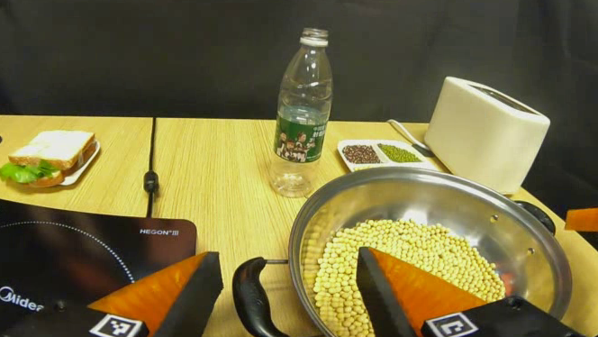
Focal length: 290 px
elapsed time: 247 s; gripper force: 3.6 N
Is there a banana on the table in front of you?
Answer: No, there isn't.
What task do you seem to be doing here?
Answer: Handling the pan of yellow beans.
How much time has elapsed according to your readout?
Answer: 247 s
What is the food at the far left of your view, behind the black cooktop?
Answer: It is a sandwich with lettuce on a white plate.
Which of the white toaster at (484, 129) or the plate at (79, 169) is the shorter distance from the camera? Use a full sentence.
Answer: Between the white toaster at (484, 129) and the plate at (79, 169), the one that comes first in depth is the plate.
